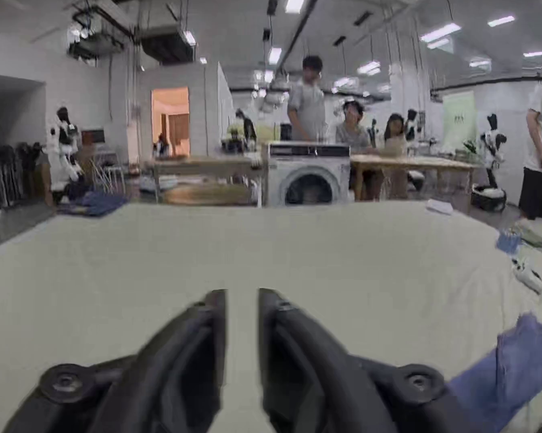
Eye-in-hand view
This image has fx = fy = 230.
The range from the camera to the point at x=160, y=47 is 388 cm.
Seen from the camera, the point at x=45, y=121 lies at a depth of 266 cm.
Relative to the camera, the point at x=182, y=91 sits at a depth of 538 cm.
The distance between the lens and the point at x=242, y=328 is 37 cm.
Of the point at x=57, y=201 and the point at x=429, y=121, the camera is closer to the point at x=57, y=201.
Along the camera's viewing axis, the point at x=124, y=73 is 424 cm out.
